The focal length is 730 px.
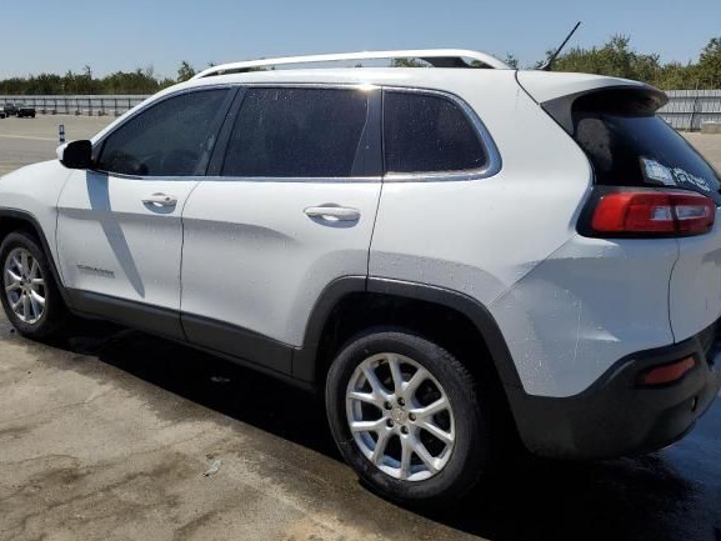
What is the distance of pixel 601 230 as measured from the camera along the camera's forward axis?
247cm

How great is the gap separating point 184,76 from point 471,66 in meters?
65.4

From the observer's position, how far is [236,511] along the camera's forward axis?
2.98 m

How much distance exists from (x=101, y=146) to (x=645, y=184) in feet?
10.2

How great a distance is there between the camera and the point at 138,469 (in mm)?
3311

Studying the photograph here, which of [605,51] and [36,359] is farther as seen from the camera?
[605,51]

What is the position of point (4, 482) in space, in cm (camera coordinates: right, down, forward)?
(-155, 93, 317)

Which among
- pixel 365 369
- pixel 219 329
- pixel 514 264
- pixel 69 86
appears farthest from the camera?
pixel 69 86

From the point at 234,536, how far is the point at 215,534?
0.25 feet

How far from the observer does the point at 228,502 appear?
305 cm

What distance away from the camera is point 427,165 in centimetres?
289

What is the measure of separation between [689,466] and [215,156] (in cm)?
279

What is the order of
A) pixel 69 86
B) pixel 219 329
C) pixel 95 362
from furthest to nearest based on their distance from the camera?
pixel 69 86, pixel 95 362, pixel 219 329

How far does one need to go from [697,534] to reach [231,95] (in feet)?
9.65

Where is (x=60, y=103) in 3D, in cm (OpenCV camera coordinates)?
(-2563, -1431, 6241)

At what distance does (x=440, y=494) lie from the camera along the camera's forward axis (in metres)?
2.86

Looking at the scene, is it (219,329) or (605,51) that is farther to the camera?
(605,51)

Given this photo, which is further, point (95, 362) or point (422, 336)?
point (95, 362)

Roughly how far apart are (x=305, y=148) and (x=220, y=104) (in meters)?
0.74

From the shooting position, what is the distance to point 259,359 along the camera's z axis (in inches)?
137

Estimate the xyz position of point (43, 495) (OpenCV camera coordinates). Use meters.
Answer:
(-1.34, 0.95, 3.07)

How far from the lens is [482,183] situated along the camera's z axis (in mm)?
2703

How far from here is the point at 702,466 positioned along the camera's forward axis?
3494mm
